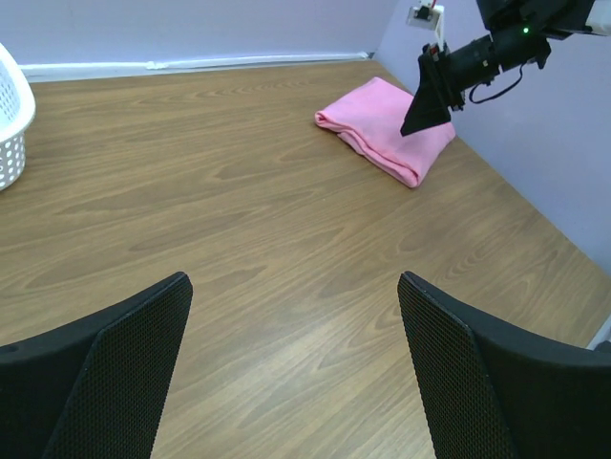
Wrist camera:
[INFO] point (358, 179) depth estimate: 0.603m
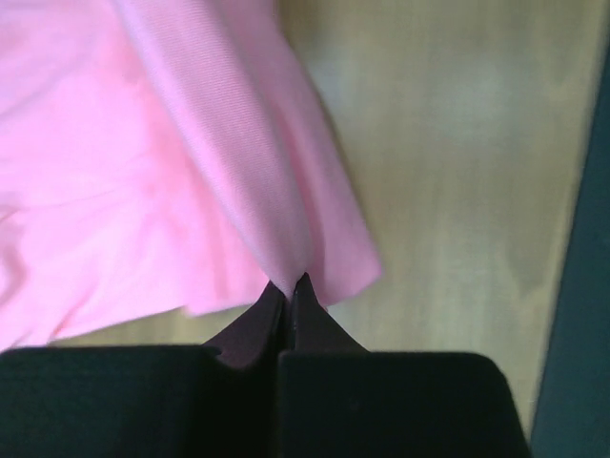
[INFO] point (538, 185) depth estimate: 0.195m
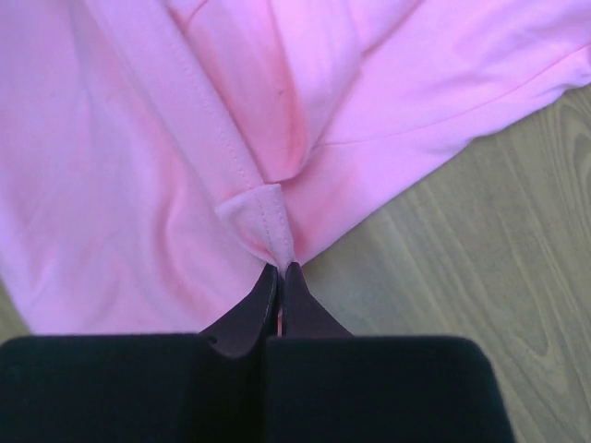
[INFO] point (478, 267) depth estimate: 0.225m
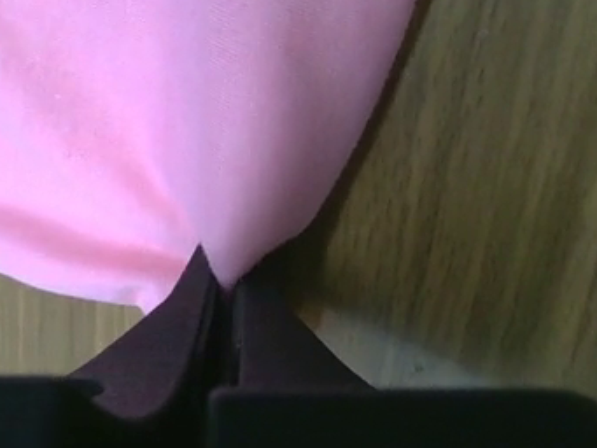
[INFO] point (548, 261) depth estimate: 0.122m
